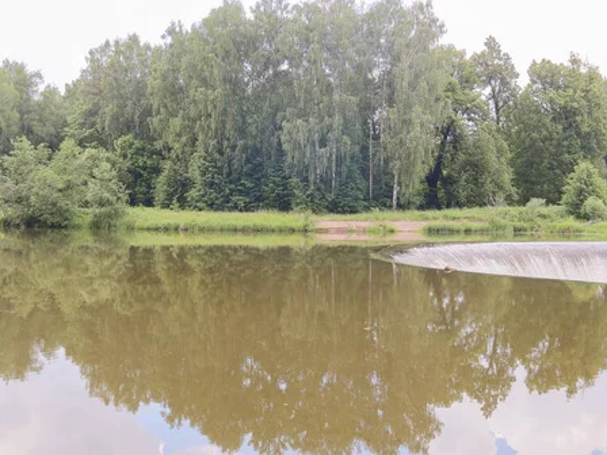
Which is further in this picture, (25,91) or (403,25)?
(25,91)

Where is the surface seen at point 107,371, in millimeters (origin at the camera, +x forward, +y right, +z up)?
(7441, -2672, -1969)

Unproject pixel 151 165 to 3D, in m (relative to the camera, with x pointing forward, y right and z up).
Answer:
(40.45, -11.30, 4.57)

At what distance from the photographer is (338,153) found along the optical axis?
111 feet

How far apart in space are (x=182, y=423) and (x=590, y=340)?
7.19 m

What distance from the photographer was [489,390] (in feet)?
23.7

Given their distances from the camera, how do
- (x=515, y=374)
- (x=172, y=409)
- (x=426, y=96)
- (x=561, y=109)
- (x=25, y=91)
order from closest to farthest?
(x=172, y=409) < (x=515, y=374) < (x=426, y=96) < (x=561, y=109) < (x=25, y=91)

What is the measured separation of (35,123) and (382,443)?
45814mm

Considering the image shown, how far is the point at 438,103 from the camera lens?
32248 millimetres

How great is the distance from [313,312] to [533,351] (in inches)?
170

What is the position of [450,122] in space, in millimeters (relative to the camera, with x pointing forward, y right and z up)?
(36168, 9698, 6929)

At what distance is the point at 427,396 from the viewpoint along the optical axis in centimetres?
688

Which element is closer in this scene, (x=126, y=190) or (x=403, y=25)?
(x=403, y=25)

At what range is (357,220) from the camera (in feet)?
104

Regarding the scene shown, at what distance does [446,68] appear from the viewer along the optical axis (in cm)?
3278

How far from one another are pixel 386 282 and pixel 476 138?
2459 cm

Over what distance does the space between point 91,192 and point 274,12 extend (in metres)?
17.0

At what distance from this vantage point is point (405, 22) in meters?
32.3

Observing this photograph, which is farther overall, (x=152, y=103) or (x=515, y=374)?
(x=152, y=103)

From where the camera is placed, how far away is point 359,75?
112ft

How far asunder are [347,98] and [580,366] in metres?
26.3

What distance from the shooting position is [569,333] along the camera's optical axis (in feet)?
32.5

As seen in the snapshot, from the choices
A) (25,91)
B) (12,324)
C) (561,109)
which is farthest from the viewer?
(25,91)
